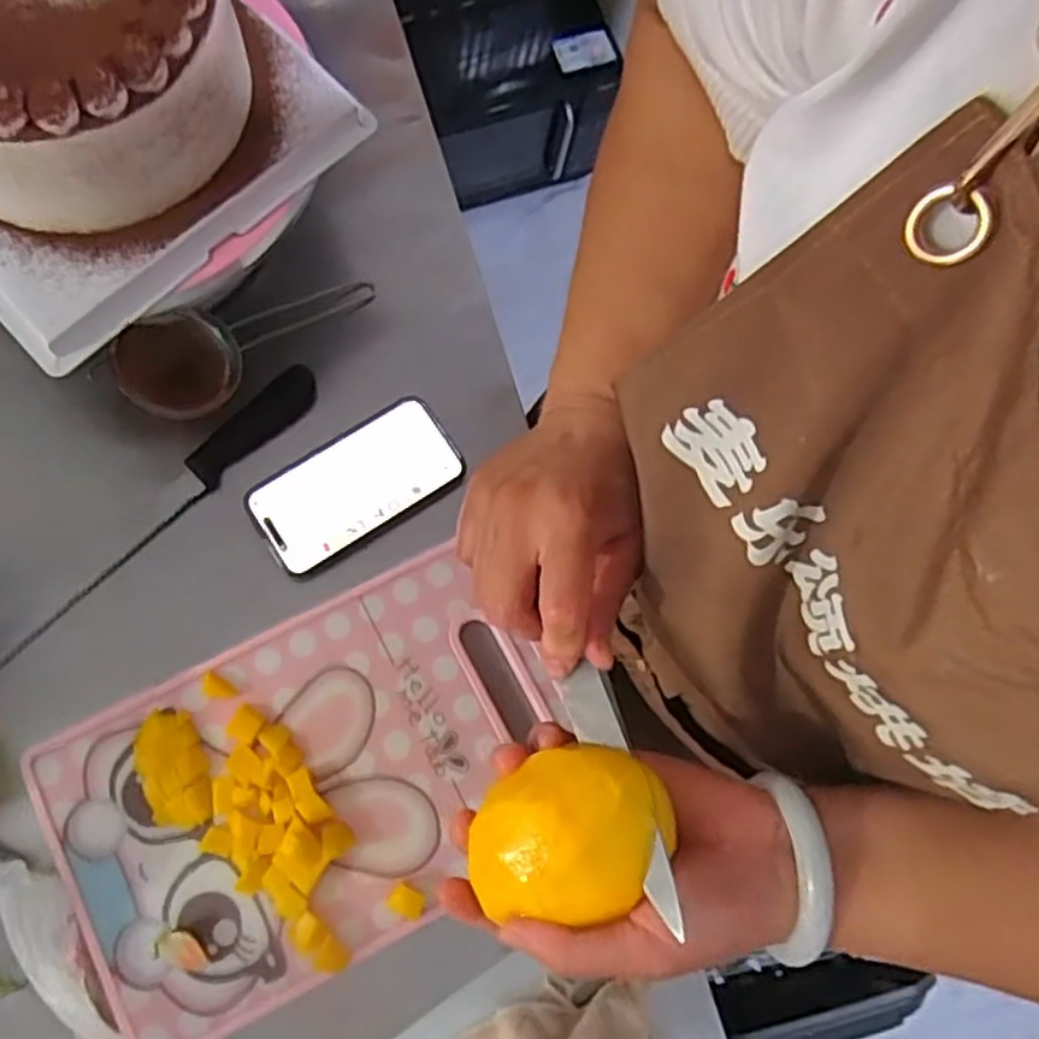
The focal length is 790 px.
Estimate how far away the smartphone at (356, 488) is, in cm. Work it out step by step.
Edge pixels: (265, 540), (445, 433)
Physical size parallel to the image plane ≈ 15.8 cm
Size in the image = √((445 − 265)² + (540 − 433)²) = 209 px
Distance = focal length × physical size ÷ size in the image = 790 × 15.8 ÷ 209 = 59.7 cm
